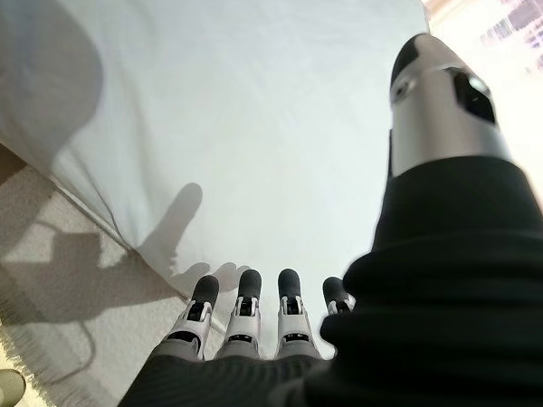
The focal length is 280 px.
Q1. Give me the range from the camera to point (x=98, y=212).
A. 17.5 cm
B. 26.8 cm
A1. B

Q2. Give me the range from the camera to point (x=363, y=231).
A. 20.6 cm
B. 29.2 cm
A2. B

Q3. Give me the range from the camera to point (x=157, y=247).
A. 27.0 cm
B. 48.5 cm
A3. A

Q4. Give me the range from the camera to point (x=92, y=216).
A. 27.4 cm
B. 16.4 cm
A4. A

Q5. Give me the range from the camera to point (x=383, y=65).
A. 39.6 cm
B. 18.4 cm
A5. A

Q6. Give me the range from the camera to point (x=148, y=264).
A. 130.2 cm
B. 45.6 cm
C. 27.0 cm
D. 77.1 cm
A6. C

